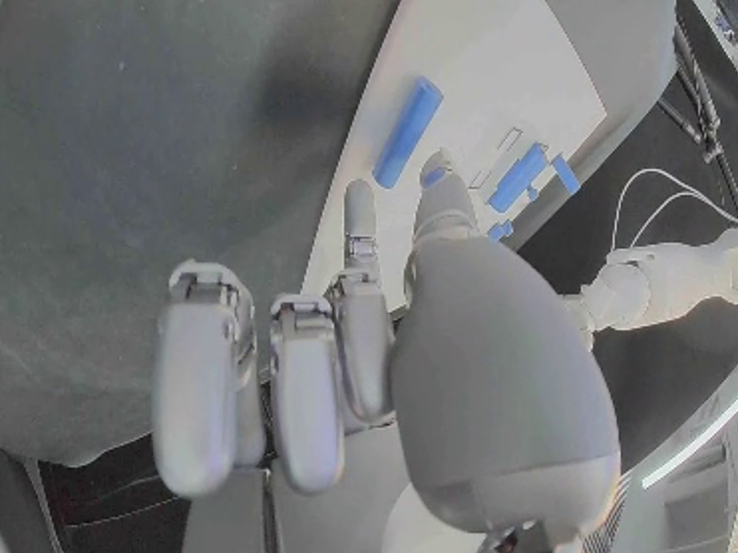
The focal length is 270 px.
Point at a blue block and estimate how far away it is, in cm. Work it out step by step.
Position in the image: (410, 130)
Opposite edges: (380, 185), (431, 84)
Apparent size = sqrt((431 - 380)^2 + (185 - 84)^2) = 113 px
Physical size ≈ 5.0 cm
Depth = focal length * physical size / apparent size = 270 * 5.0 / 113 = 11.9 cm
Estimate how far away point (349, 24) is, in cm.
8.2
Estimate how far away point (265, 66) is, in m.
0.076
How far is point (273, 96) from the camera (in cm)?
8.7
